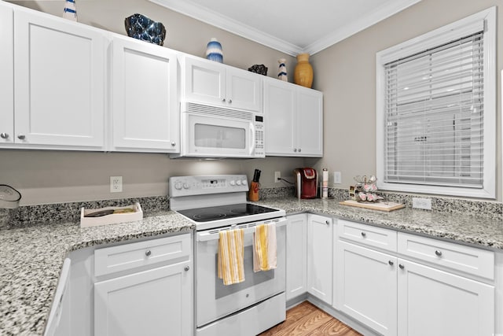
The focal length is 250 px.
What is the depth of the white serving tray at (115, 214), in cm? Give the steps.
Endpoints: (80, 218), (142, 211)
Real size: about 39.3 cm
Size in pixels = sqrt((142 - 80)^2 + (218 - 211)^2) = 62 px
Distance = focal length * real size / size in pixels = 250 * 39.3 / 62 = 158.5 cm
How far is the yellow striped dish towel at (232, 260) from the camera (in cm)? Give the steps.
Endpoints: (230, 229), (231, 284)
Real size: about 36.0 cm
Size in pixels = sqrt((231 - 230)^2 + (284 - 229)^2) = 55 px
Distance = focal length * real size / size in pixels = 250 * 36.0 / 55 = 163.6 cm
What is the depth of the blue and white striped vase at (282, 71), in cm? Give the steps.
Endpoints: (282, 58), (282, 80)
Real size: about 23.7 cm
Size in pixels = 80 - 58 = 22 px
Distance = focal length * real size / size in pixels = 250 * 23.7 / 22 = 269.3 cm
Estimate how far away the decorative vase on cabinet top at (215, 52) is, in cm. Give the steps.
Endpoints: (214, 38), (214, 61)
Real size: about 19.7 cm
Size in pixels = 61 - 38 = 23 px
Distance = focal length * real size / size in pixels = 250 * 19.7 / 23 = 214.1 cm
